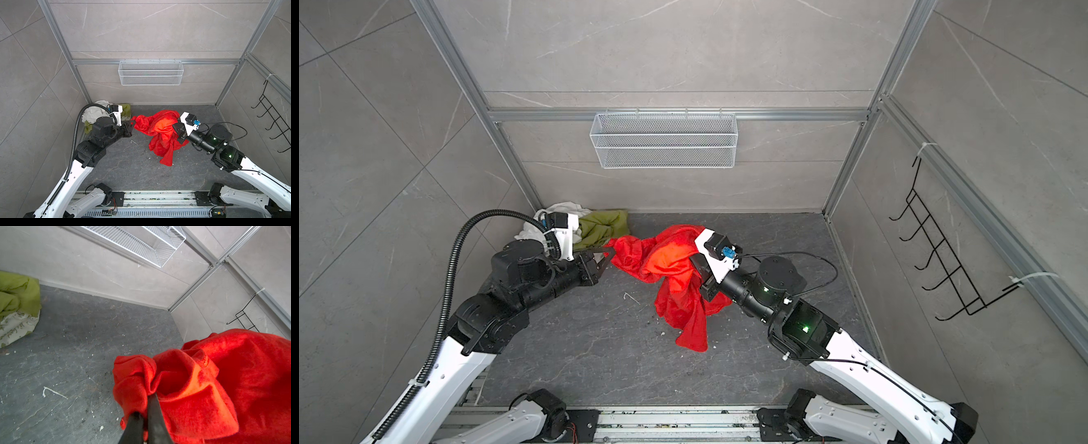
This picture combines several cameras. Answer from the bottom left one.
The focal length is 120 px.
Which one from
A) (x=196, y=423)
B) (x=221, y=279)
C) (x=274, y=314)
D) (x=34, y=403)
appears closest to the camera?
(x=196, y=423)

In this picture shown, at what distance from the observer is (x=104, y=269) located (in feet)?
1.786

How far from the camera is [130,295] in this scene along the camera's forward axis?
28.85 inches

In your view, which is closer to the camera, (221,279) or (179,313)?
(221,279)

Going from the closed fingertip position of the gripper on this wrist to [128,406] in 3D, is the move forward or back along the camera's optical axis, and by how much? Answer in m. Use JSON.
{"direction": "back", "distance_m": 0.017}

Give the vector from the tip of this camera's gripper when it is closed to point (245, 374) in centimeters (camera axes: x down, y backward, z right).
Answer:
(-0.2, -5.0, 11.9)

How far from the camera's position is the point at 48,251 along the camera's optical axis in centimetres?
42.2

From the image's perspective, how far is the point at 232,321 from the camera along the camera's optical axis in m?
0.679

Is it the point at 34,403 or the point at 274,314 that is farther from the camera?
the point at 274,314

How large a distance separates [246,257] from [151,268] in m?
0.507

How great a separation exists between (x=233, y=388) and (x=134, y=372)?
134mm

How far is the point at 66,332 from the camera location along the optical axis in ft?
1.453

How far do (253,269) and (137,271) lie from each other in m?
0.592

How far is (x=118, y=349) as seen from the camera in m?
0.533

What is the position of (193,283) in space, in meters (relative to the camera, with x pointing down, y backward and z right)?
(-0.336, -0.830, 0.334)

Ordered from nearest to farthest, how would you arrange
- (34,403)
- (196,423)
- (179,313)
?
1. (196,423)
2. (34,403)
3. (179,313)

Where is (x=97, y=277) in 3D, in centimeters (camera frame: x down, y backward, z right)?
(-25.3, -56.7, -22.8)

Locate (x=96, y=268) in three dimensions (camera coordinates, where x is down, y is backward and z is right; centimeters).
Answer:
(-27.6, -52.9, -21.6)

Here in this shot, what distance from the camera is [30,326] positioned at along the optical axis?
0.373 m

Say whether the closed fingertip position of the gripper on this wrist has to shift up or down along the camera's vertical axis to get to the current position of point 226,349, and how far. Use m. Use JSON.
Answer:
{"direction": "up", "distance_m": 0.030}

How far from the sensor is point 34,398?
0.322 m

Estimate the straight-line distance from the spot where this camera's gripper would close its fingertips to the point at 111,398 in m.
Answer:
0.381

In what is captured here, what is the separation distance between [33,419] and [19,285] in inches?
13.72

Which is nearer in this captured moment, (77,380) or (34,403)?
(34,403)

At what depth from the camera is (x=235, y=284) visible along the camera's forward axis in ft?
2.170

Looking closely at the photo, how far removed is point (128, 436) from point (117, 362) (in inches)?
2.37

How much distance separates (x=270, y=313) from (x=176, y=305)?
0.535 metres
